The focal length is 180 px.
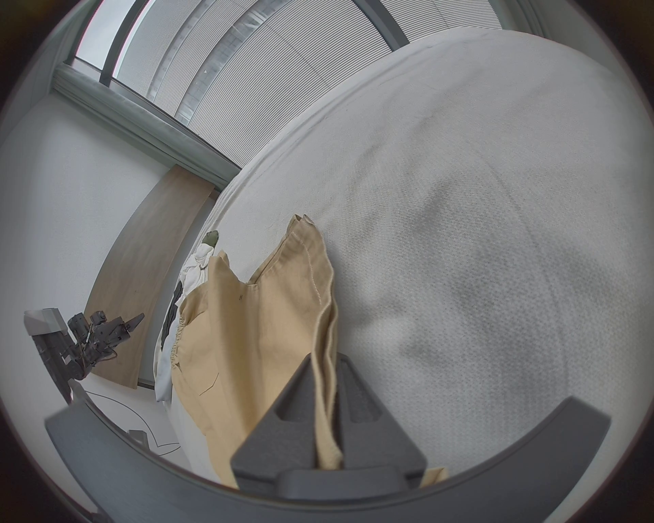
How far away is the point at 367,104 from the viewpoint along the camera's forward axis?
24.7cm

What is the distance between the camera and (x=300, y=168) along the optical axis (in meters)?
0.28

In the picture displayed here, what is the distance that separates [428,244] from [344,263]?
0.188 ft

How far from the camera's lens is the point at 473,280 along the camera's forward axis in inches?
2.64

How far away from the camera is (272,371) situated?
11.8 cm

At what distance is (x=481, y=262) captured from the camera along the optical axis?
0.220 feet

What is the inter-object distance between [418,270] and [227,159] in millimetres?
1532

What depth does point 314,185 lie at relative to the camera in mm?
217

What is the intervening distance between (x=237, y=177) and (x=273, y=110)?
19.28 inches

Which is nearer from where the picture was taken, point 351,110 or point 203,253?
point 351,110

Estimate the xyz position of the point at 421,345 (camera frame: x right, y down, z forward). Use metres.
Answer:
(0.045, 0.039, 0.072)

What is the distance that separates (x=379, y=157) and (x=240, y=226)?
0.34 meters

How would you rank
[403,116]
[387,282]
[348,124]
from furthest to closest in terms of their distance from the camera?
[348,124] → [403,116] → [387,282]

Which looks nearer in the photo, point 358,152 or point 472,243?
point 472,243

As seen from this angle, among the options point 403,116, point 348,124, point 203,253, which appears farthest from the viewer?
point 203,253

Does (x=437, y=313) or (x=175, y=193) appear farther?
(x=175, y=193)

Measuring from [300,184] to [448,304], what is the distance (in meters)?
0.24

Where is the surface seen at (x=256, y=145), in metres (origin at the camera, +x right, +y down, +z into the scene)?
(-0.495, -0.827, 1.063)

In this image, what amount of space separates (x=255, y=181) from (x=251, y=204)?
0.15 m

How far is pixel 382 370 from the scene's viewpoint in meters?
0.08

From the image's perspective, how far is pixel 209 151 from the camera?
99.5cm

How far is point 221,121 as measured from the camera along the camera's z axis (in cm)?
89.5

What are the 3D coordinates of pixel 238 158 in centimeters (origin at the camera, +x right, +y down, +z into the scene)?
(-67.4, -79.4, 114.3)
